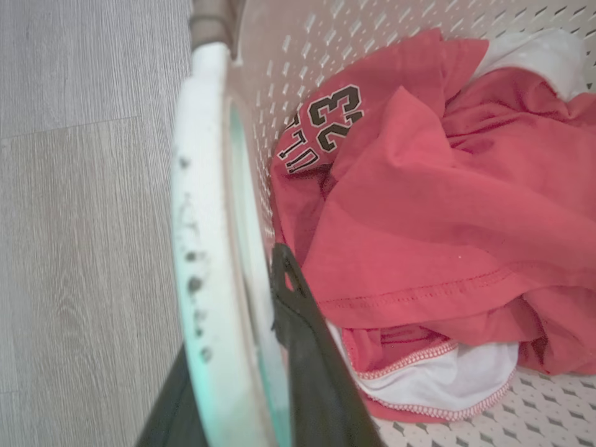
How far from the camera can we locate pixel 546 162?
0.502 feet

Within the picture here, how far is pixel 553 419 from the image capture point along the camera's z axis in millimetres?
157

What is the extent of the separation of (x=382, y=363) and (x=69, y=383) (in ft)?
1.220

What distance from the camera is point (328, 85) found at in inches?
6.09

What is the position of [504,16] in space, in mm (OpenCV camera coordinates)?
(108, -108, 159)

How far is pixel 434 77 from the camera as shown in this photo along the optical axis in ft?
0.505

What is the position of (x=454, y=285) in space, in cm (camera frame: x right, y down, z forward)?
(6.8, 2.7, 14.0)

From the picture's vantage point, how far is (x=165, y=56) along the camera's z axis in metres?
0.378

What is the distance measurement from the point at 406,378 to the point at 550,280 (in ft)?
0.257

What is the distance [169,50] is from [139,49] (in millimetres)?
41

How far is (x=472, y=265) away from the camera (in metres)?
0.138

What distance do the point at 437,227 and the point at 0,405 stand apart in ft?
1.630

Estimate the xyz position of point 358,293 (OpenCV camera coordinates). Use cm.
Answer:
(2.7, 3.2, 14.2)

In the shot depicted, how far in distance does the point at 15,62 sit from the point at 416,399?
574 millimetres

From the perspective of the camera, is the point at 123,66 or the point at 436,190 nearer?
the point at 436,190

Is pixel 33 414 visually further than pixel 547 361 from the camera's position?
Yes

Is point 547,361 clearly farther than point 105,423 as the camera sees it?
No

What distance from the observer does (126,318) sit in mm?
338

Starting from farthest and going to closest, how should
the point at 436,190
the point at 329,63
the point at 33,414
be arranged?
1. the point at 33,414
2. the point at 329,63
3. the point at 436,190

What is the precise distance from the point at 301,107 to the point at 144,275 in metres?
0.291

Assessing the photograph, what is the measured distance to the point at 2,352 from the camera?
32.0cm

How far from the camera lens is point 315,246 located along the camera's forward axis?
0.466 ft

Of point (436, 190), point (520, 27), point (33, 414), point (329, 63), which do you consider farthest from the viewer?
point (33, 414)
